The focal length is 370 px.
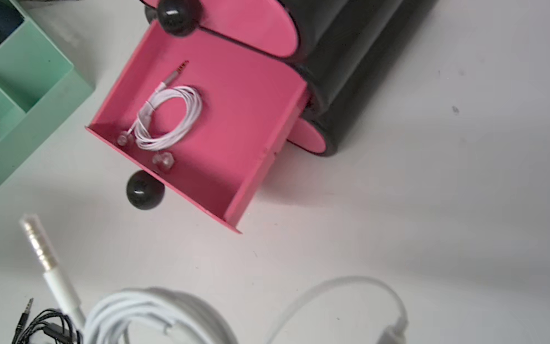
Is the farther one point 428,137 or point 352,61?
point 428,137

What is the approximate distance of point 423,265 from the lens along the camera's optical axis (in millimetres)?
292

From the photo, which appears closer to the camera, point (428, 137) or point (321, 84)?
point (321, 84)

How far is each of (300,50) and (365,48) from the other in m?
0.07

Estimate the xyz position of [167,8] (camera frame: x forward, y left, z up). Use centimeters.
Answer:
(24.4, 7.3, 10.2)

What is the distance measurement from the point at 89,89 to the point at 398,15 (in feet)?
1.23

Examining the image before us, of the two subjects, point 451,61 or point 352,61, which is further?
point 451,61

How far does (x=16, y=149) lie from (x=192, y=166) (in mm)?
296

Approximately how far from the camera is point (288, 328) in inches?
11.54

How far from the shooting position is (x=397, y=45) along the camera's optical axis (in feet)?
1.12

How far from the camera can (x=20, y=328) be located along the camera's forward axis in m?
0.34

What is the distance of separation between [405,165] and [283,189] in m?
0.10

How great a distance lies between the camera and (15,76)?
44.6 centimetres

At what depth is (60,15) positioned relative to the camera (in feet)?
1.89

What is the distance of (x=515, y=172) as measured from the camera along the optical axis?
1.005ft

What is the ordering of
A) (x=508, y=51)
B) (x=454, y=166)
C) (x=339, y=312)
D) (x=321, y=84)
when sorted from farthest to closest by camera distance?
(x=508, y=51), (x=454, y=166), (x=339, y=312), (x=321, y=84)

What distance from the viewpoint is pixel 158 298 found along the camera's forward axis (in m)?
0.10

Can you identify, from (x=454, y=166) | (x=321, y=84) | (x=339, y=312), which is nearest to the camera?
(x=321, y=84)

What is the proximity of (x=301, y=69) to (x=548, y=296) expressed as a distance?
0.21 metres

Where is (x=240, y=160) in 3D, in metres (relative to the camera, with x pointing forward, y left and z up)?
(0.286, 0.027, 0.009)

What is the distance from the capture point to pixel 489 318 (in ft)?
0.88

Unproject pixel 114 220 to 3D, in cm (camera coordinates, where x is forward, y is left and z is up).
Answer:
(37.7, 17.1, -4.8)

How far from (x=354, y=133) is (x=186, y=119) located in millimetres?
153
